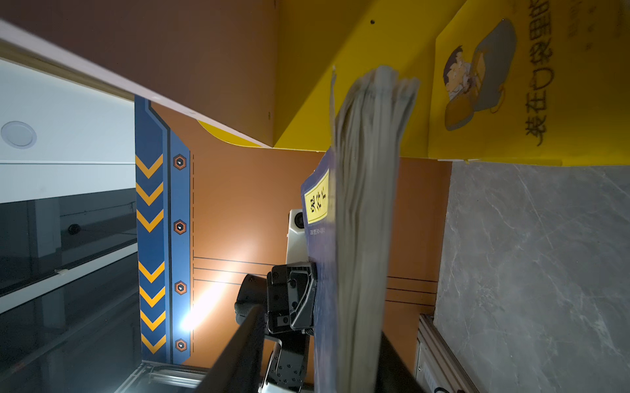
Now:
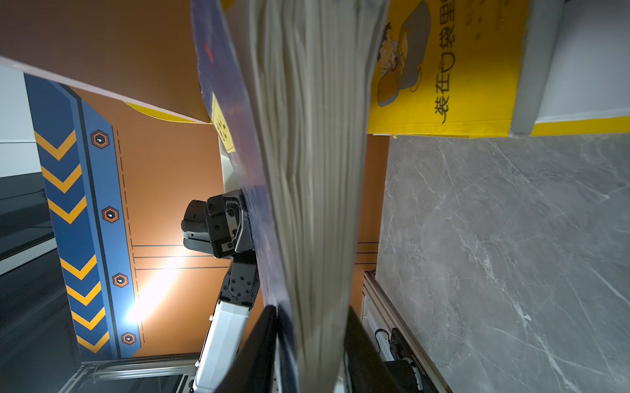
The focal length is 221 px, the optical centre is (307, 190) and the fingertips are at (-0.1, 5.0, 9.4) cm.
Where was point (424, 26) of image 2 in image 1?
[508, 44]
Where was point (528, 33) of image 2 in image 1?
out of view
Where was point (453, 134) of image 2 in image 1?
[542, 161]
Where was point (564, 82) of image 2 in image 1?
out of view
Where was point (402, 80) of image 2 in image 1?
[477, 101]
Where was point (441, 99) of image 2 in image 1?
[535, 119]
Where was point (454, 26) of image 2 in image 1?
[551, 39]
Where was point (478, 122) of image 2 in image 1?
[588, 147]
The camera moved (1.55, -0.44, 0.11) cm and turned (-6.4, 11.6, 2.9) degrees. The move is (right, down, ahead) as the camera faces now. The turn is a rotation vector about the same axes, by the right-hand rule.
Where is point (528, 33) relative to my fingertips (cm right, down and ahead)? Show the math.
Match in image 1: out of view, so can't triangulate
Depth ~ 11.0 cm
Right of the camera ~ 11.0 cm
Down from the camera ~ -7.3 cm
Offset = (right, down, depth) - fingertips = (11.0, -7.3, 11.0) - (-0.1, 5.0, 9.4) = (11.1, -12.3, 1.6) cm
Between the fingers? no
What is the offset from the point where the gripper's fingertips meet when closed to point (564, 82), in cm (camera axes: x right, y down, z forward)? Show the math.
Match in image 1: out of view, so can't triangulate
Depth ~ 10.7 cm
Right of the camera ~ 12.5 cm
Down from the camera ~ -4.9 cm
Offset = (right, down, depth) - fingertips = (12.5, -4.9, 10.7) - (-0.1, 5.0, 9.4) = (12.6, -9.9, 1.3) cm
Between the fingers? no
